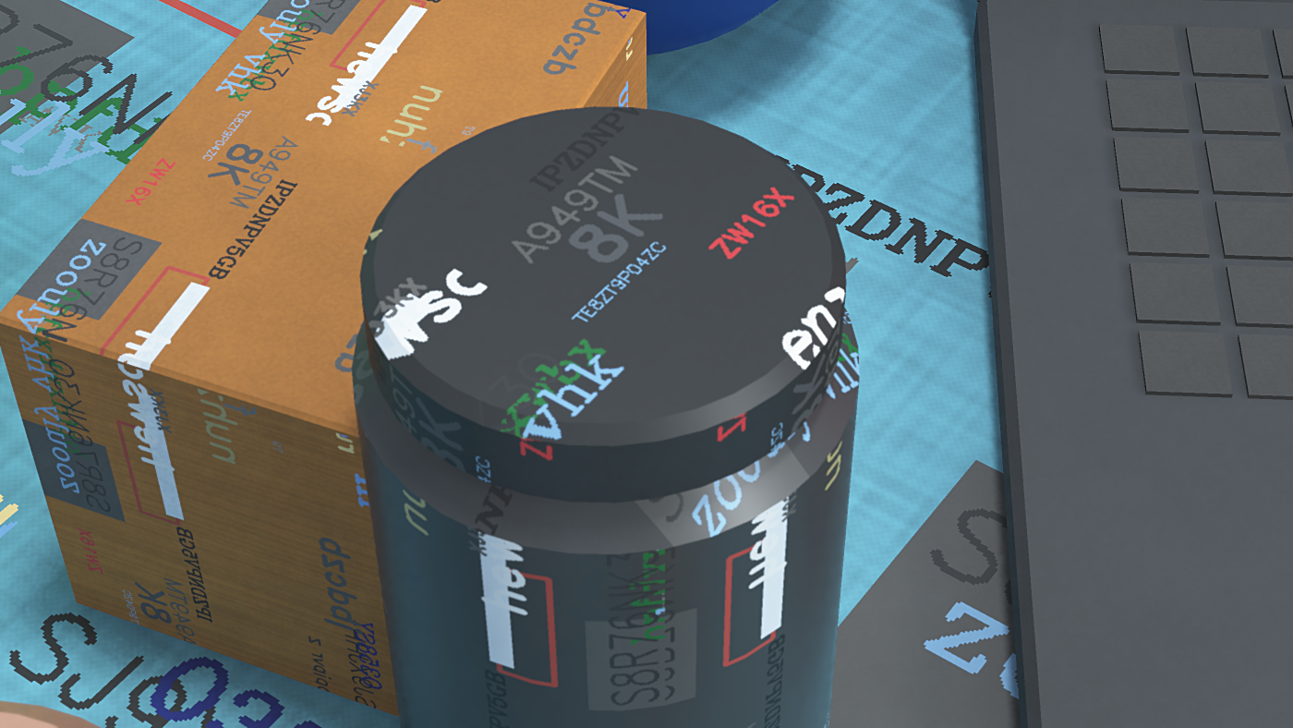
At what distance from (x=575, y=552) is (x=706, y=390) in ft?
0.092

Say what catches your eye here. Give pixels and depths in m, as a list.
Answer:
- jar (608,429): 0.291 m

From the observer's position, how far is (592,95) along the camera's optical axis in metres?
0.403

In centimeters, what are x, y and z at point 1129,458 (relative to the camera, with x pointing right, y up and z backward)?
(8.8, -1.7, -42.5)

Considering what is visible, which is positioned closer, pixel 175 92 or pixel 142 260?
pixel 142 260

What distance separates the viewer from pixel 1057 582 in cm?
40.5

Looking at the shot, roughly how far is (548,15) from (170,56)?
14.2cm

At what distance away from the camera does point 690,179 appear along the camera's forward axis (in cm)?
32.3

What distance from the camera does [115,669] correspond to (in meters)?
0.408

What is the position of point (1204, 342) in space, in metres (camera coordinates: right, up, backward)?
(0.107, 0.004, -0.444)

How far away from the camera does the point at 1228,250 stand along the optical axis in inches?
18.15

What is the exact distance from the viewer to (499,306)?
306 mm

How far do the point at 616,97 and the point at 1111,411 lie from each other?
10.9 cm

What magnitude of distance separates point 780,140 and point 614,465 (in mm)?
222

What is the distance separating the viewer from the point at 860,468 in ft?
1.441

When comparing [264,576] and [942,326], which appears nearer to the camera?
[264,576]

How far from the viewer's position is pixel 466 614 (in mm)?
321

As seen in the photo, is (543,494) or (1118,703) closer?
(543,494)
